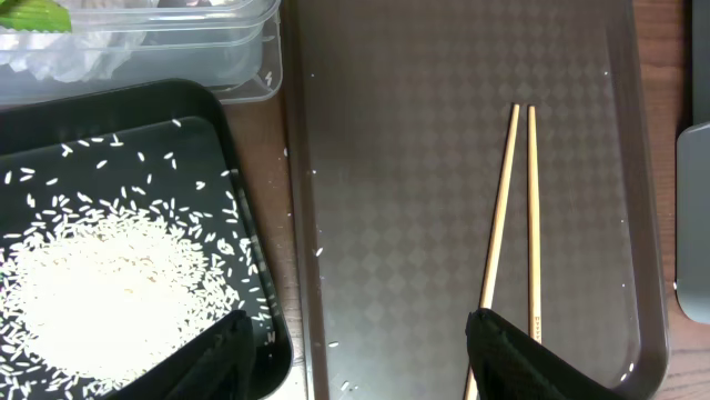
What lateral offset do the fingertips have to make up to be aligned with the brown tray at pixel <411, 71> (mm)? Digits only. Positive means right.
+41

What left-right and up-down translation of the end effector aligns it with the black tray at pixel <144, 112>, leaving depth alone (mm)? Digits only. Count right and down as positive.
(-129, -25)

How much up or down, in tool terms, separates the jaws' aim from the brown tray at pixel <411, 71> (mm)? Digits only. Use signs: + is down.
-40

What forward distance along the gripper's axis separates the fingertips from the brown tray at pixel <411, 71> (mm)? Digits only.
219

